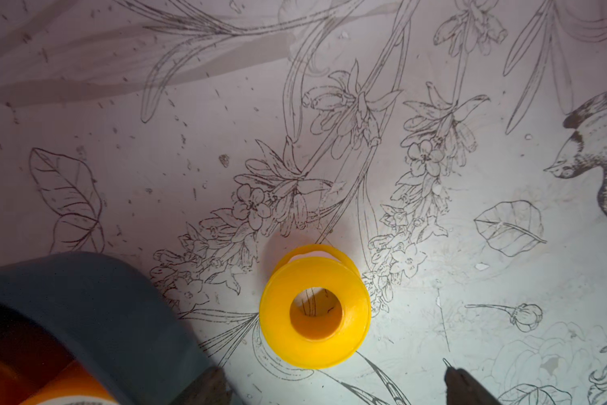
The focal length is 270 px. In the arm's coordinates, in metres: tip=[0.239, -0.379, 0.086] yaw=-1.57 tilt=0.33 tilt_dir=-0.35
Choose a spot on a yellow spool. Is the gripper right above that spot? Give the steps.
Yellow spool: at (314, 340)
Where the gripper would land: (326, 300)
Error right in the picture ≈ -0.008 m
Error up in the picture ≈ -0.010 m
Picture right, in the arm's axes = (cos(yaw), sin(yaw)) = (cos(-1.57), sin(-1.57)) = (0.001, -1.000)
Picture up, in the arm's axes = (-sin(yaw), cos(yaw)) = (1.000, 0.001)
Move = error right × picture right + error up × picture up = -0.008 × (0.001, -1.000) + (-0.010) × (1.000, 0.001) = (-0.010, 0.008) m
New position = tip + move = (0.239, -0.379) + (-0.010, 0.008) = (0.229, -0.371) m
Distance to move = √((-0.010)² + 0.008²) = 0.013 m
Lined up (within 0.02 m)? 0.013 < 0.02, so yes
